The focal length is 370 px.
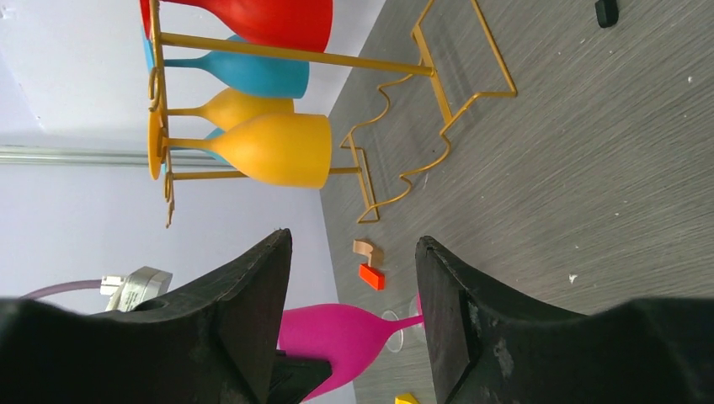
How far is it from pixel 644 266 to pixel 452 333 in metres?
0.258

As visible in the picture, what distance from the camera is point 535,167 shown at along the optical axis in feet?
1.158

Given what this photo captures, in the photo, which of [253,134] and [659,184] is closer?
[659,184]

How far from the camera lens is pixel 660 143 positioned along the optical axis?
25.8cm

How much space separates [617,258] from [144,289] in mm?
360

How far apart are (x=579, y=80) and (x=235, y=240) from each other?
787mm

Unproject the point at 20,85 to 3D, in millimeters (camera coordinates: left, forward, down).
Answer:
(607, 648, -211)

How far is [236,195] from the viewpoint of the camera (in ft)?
3.085

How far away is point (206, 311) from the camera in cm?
7.2

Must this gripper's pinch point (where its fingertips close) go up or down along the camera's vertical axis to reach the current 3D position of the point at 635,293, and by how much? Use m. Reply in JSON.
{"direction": "down", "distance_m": 0.052}

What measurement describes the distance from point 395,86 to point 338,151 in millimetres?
270

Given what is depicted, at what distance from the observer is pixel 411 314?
55.7cm

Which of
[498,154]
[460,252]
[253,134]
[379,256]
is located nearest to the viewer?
[253,134]

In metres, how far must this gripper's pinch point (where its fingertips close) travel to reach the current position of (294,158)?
0.235

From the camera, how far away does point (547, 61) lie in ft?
1.110

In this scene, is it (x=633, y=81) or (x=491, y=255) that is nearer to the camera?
(x=633, y=81)

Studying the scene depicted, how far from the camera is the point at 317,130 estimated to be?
37.3 cm

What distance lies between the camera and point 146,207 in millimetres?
843

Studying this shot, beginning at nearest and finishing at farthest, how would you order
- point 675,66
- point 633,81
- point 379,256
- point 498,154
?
1. point 675,66
2. point 633,81
3. point 498,154
4. point 379,256

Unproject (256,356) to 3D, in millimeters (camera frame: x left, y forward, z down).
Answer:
(29, 102, 43)

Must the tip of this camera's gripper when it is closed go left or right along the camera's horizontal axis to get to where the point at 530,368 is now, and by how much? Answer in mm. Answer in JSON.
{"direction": "right", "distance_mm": 29}

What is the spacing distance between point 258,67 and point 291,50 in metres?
0.068

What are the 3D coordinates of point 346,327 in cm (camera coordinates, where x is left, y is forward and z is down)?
(1.2, 33.8, 11.6)

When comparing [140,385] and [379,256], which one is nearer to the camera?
[140,385]

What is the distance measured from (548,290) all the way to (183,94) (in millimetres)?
747

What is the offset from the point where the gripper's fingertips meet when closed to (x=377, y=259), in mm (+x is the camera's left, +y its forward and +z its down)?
(-36, 496, 83)

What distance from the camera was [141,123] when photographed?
788 millimetres
